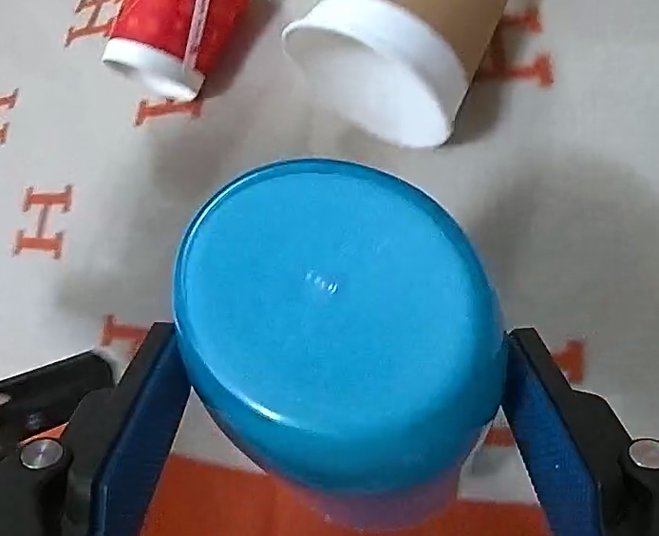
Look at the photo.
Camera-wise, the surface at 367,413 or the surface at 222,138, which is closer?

the surface at 367,413

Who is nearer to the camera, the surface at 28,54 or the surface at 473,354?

the surface at 473,354

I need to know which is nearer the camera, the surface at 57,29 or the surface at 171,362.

the surface at 171,362

